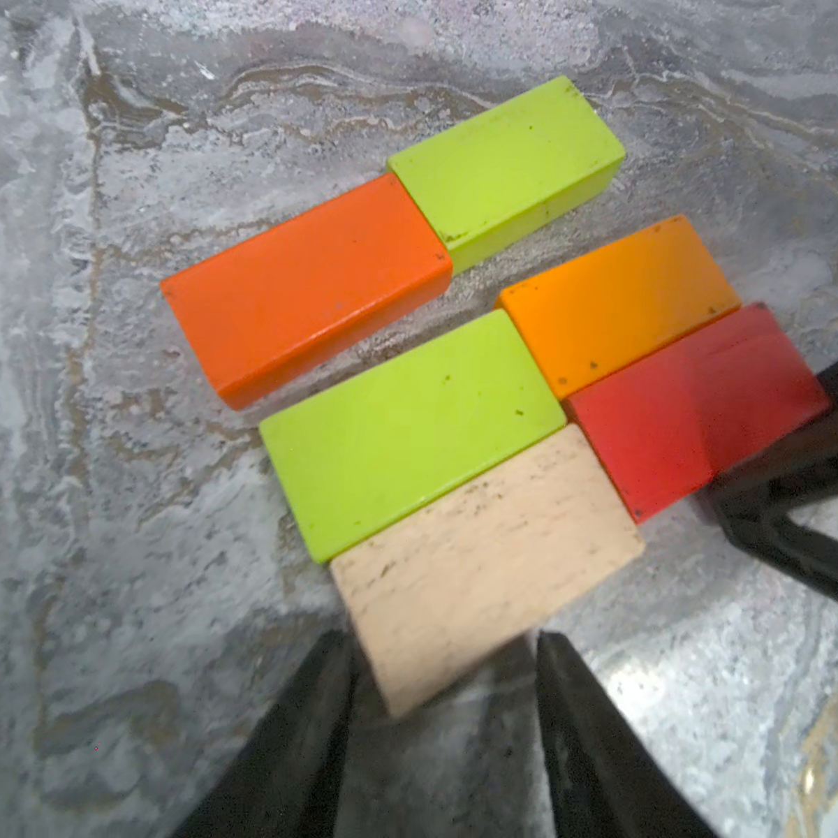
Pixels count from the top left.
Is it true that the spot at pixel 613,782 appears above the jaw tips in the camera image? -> no
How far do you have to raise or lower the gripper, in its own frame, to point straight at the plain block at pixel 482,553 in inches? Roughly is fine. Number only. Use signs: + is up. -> 1
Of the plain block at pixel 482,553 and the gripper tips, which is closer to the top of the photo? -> the plain block at pixel 482,553
